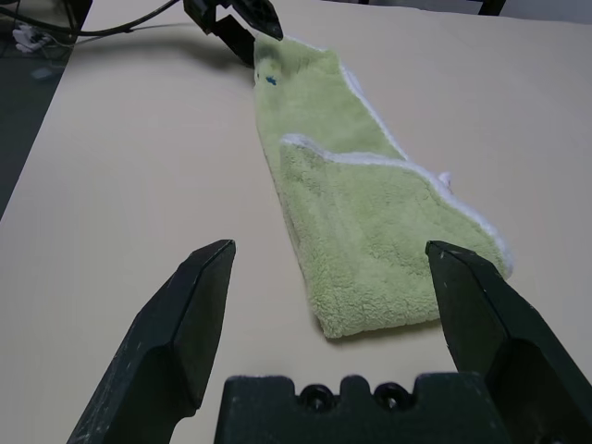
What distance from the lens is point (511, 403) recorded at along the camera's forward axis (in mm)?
79

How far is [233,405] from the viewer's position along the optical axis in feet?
0.20

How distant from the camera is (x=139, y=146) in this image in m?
0.29

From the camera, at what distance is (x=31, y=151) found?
267mm

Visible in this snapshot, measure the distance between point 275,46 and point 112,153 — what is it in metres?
0.21

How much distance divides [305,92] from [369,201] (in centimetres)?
17.8

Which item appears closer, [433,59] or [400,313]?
[400,313]

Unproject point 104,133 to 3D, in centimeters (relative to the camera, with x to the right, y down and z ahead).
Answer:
(-15.3, -7.2, 29.5)

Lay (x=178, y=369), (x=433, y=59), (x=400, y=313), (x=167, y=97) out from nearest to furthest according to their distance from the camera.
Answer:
1. (x=178, y=369)
2. (x=400, y=313)
3. (x=167, y=97)
4. (x=433, y=59)

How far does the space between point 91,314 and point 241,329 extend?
79 millimetres

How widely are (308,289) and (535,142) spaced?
1.160ft

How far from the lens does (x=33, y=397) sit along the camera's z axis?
15.9 cm

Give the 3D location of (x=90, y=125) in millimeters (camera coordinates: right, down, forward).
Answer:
(-167, -80, 299)

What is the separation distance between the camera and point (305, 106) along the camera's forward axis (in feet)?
1.18

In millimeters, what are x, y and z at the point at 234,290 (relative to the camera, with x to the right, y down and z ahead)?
(-33, 40, 211)

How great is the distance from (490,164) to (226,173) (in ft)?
0.85

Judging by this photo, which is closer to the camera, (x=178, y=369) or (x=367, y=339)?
(x=178, y=369)

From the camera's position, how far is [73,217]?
0.23 m

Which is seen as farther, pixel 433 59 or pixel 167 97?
pixel 433 59

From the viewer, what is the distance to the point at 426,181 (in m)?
0.27

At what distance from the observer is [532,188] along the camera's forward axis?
13.36 inches

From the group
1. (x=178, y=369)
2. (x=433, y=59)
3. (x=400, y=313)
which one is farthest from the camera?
(x=433, y=59)

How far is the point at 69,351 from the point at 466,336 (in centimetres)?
17.6
